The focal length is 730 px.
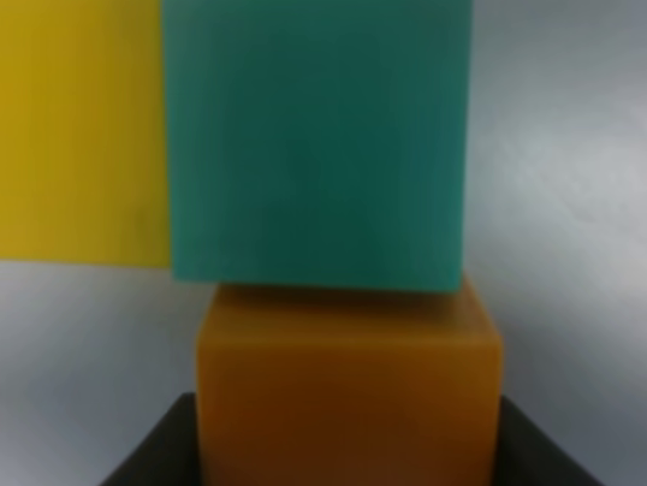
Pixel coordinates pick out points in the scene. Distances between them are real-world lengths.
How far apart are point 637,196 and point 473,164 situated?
30 millimetres

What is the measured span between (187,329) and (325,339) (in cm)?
6.2

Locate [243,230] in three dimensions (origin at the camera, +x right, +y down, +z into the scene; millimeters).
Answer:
(-11, -2, 101)

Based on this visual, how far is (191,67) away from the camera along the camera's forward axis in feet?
0.321

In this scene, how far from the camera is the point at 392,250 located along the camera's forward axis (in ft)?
0.320

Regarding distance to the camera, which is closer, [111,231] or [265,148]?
[265,148]

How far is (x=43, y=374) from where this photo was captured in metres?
0.160

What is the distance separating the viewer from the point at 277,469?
100 mm

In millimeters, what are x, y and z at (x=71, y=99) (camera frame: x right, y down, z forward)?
(-43, -25, 126)

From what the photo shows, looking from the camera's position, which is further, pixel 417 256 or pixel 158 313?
pixel 158 313

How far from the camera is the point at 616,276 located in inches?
5.37

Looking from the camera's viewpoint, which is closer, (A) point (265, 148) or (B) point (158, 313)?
(A) point (265, 148)

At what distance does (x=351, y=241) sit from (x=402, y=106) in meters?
0.019

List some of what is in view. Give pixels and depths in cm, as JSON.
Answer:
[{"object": "teal block", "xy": [314, 132], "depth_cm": 9.7}, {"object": "yellow block", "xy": [51, 119], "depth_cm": 12.7}, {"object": "orange block", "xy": [344, 408], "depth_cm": 9.8}]

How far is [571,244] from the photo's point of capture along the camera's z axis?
13.7 cm

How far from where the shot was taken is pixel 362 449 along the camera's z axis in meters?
0.099

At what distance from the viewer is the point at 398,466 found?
0.100 meters

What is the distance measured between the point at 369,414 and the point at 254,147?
0.039 meters
